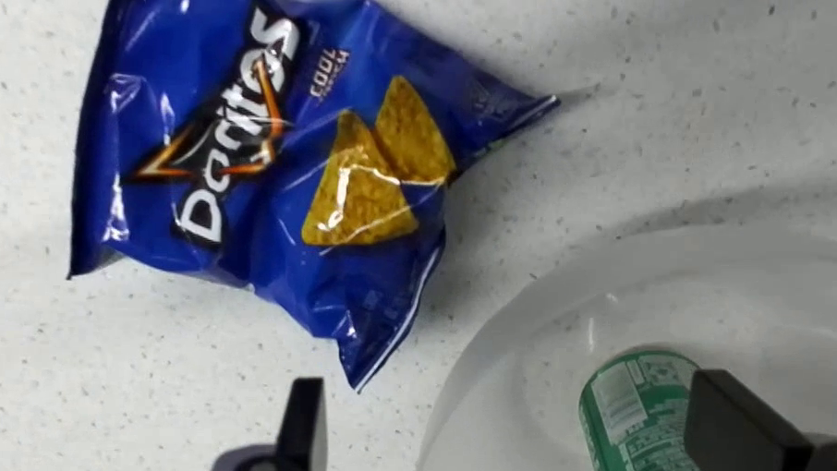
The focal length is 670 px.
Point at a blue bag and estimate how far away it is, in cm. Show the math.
Position in the image: (240, 190)
Edges: (88, 85), (443, 226)
Size in the image = sqrt((443 - 88)**2 + (226 - 85)**2) = 382 px
Physical size ~ 13.1 cm
Depth = focal length * physical size / size in the image = 670 * 13.1 / 382 = 23.0 cm
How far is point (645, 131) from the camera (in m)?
0.251
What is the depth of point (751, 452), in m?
0.130
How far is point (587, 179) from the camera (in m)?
0.262
